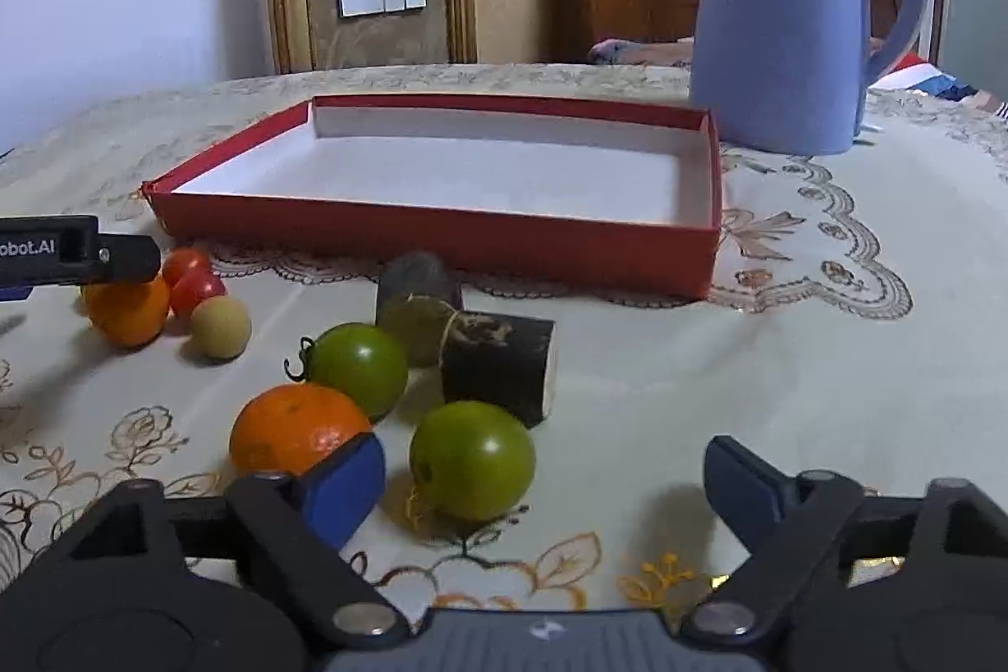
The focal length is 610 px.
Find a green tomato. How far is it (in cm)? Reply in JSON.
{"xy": [472, 460], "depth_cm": 14.7}
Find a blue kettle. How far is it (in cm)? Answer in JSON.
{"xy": [780, 13], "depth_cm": 40.0}
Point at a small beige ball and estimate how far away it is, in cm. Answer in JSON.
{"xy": [222, 329], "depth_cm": 21.8}
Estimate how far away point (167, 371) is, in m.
0.216
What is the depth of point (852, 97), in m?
0.432
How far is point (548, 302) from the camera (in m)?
0.259
